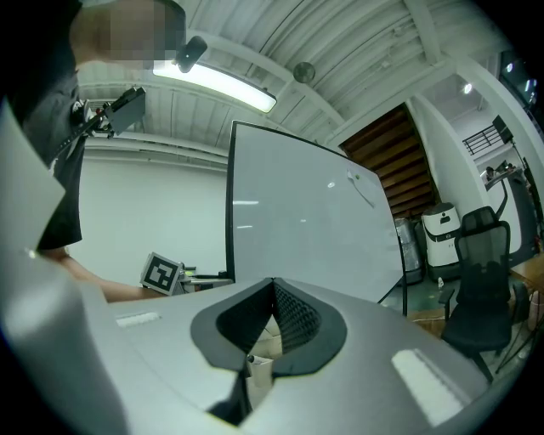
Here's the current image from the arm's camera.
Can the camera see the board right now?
yes
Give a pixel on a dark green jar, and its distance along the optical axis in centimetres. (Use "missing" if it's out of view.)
missing
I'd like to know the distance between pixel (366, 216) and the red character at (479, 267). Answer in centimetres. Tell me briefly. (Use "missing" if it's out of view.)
missing
